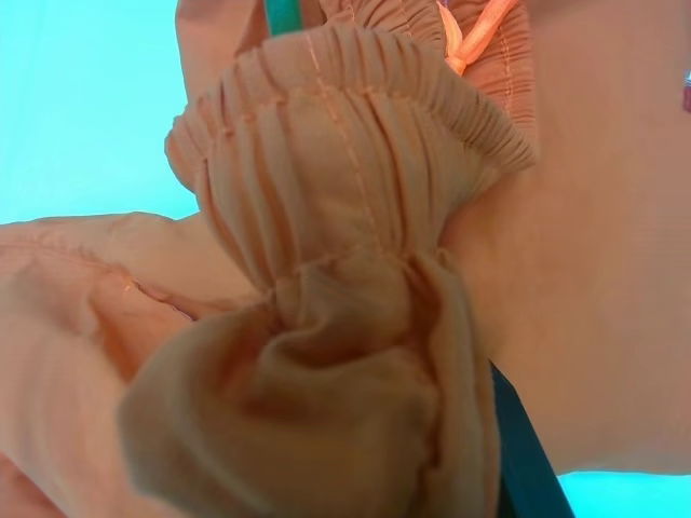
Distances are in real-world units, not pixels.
The distance of the spot at (x=34, y=55) from the spot at (x=93, y=109) is about eight centimetres.
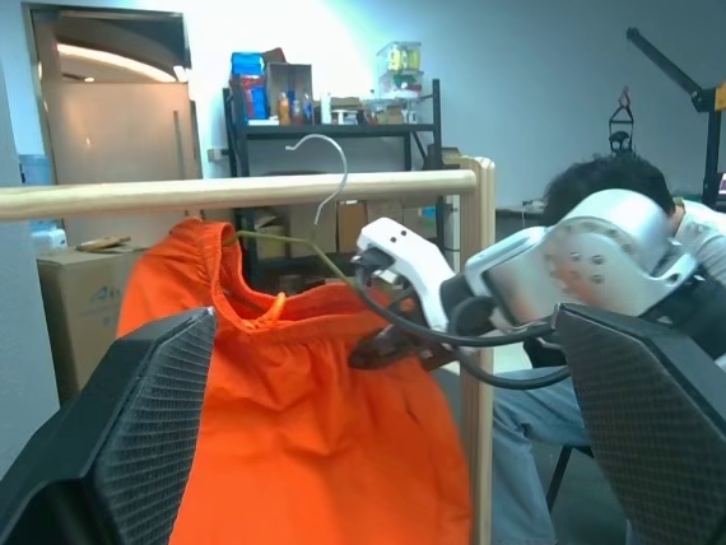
The distance of the spot at (x=620, y=498) from the spot at (x=270, y=362) is about thirty-five centimetres.
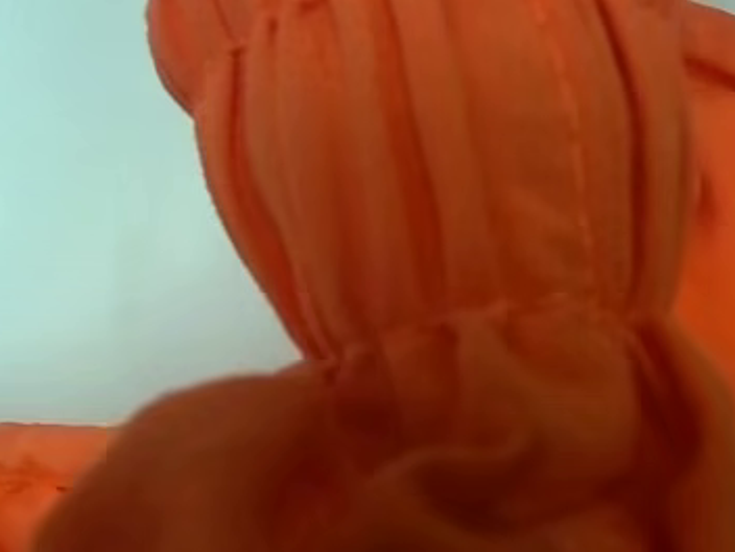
The distance of the spot at (x=28, y=166) from the spot at (x=99, y=423) is about ten centimetres.
